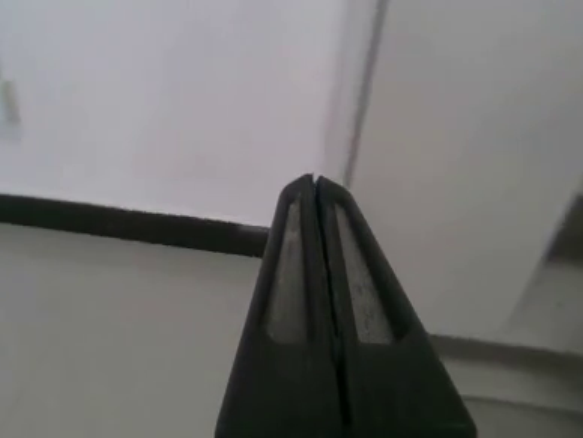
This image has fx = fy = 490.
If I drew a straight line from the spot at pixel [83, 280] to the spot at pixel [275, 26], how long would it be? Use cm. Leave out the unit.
50.3

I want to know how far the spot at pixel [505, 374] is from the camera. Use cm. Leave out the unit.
74.4

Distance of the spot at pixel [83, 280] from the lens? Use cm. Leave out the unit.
78.9

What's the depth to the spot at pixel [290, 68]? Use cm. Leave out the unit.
69.3

